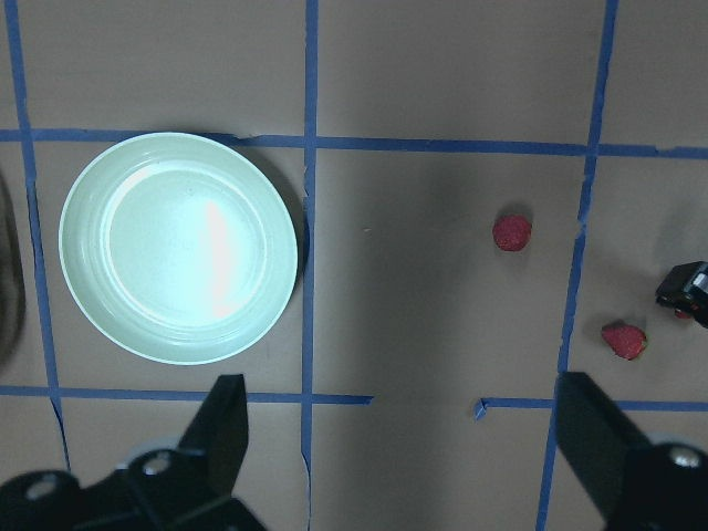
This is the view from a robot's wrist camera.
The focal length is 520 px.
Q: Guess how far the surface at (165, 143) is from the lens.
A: The camera sees the surface at (165, 143) at a depth of 411 mm.
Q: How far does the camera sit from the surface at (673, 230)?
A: The depth of the surface at (673, 230) is 452 mm.
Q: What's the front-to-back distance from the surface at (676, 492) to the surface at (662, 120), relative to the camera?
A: The front-to-back separation from the surface at (676, 492) back to the surface at (662, 120) is 335 mm.
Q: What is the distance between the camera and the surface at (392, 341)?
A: The z-distance from the camera to the surface at (392, 341) is 473 mm.
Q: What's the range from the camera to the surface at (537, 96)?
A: The distance from the camera to the surface at (537, 96) comes out to 421 mm.
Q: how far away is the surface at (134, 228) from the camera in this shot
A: Along the camera's viewing axis, the surface at (134, 228) is 439 mm out.
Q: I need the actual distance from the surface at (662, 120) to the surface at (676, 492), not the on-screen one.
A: Measured in 3D, the distance from the surface at (662, 120) to the surface at (676, 492) is 417 mm.
